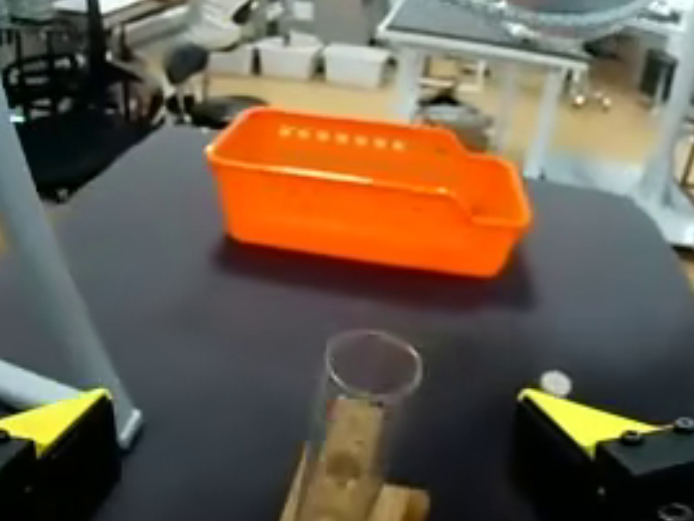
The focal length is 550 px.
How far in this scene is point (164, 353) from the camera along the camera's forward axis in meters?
0.387

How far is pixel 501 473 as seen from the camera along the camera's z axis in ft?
1.070

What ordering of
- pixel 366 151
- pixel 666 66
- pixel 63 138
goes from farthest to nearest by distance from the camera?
pixel 666 66, pixel 63 138, pixel 366 151

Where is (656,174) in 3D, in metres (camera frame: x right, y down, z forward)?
(1.408, -0.347, 2.191)

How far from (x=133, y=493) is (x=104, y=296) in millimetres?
194

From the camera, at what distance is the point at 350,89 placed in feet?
11.495

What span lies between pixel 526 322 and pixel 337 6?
355.5cm

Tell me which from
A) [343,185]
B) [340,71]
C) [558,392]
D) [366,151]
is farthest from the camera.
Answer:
[340,71]

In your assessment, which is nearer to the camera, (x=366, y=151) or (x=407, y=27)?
(x=366, y=151)

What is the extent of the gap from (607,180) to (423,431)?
242.4cm

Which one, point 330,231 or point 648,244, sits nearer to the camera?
point 330,231

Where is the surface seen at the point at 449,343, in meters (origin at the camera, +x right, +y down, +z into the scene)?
(0.081, 0.067, 0.430)

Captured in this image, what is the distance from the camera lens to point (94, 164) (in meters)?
1.296

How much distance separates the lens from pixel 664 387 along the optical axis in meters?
0.393

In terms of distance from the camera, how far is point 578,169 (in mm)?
2487

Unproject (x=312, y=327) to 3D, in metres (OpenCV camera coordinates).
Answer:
(-0.027, 0.053, 0.429)

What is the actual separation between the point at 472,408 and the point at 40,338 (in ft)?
1.070

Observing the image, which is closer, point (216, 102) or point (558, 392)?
point (558, 392)

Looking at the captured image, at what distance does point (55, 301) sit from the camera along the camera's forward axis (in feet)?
0.837

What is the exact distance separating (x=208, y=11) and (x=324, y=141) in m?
1.996

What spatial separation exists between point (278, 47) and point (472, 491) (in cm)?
361.5

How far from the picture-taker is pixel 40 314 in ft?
1.300

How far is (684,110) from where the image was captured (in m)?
2.054
